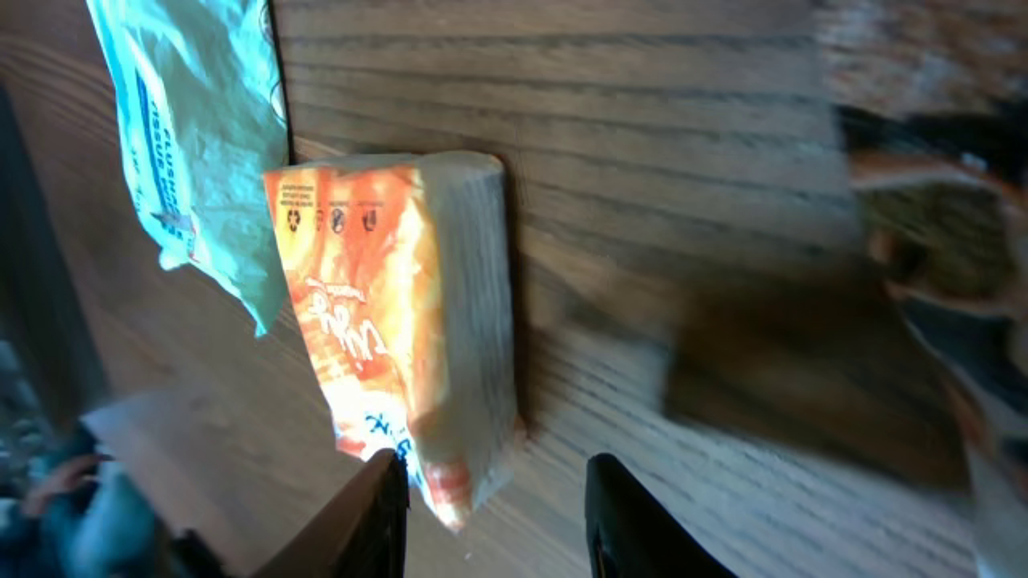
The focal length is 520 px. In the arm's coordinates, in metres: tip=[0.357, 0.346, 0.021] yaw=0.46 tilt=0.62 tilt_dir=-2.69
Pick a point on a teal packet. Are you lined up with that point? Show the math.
Teal packet: at (187, 48)
Where the gripper would land if it went straight down: (582, 401)
Gap right in the picture ~ -0.099 m
Gap up in the picture ~ 0.071 m
Picture right, in the arm's axes = (cos(yaw), sin(yaw)) = (cos(0.46), sin(0.46)) = (0.896, 0.444)
Picture up, in the arm's axes = (-sin(yaw), cos(yaw)) = (-0.444, 0.896)
Move = gap right * picture right + gap up * picture up = -0.099 * (0.896, 0.444) + 0.071 * (-0.444, 0.896) = (-0.120, 0.020) m
Goal = tip + move = (0.357, 0.346) + (-0.120, 0.020) = (0.237, 0.366) m
Length of the move = sqrt((-0.120)**2 + 0.020**2) = 0.122 m
Lined up (within 0.02 m)? 0.122 >= 0.02, so no
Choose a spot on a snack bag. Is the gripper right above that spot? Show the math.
Snack bag: at (387, 219)
Where the gripper would land if it went straight down: (582, 401)
Gap right in the picture ~ -0.025 m
Gap up in the picture ~ 0.044 m
Picture right, in the arm's axes = (cos(yaw), sin(yaw)) = (cos(0.46), sin(0.46)) = (0.896, 0.444)
Picture up, in the arm's axes = (-sin(yaw), cos(yaw)) = (-0.444, 0.896)
Move = gap right * picture right + gap up * picture up = -0.025 * (0.896, 0.444) + 0.044 * (-0.444, 0.896) = (-0.042, 0.028) m
Goal = tip + move = (0.357, 0.346) + (-0.042, 0.028) = (0.315, 0.374) m
Length of the move = sqrt((-0.042)**2 + 0.028**2) = 0.050 m
Lined up (within 0.02 m)? 0.050 >= 0.02, so no
